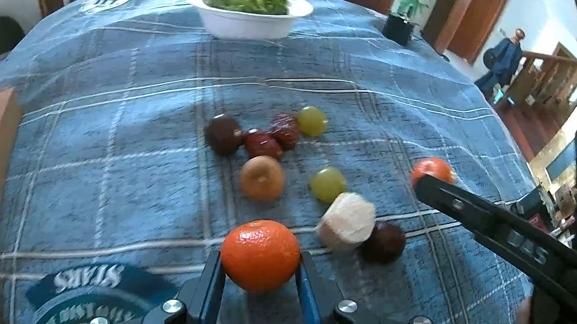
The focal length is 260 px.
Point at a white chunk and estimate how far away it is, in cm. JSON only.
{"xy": [346, 225], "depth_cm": 12.9}
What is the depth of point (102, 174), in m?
0.15
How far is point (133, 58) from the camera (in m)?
0.21
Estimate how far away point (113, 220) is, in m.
0.14
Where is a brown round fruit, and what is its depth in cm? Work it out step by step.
Position in the image: (261, 175)
Endpoints: (240, 175), (284, 180)
Span in pixels = sqrt((284 - 240)**2 + (180 - 175)**2) = 44 px
Real span ~ 2.6 cm
Depth = focal length * real span / span in pixels = 260 * 2.6 / 44 = 15.4 cm
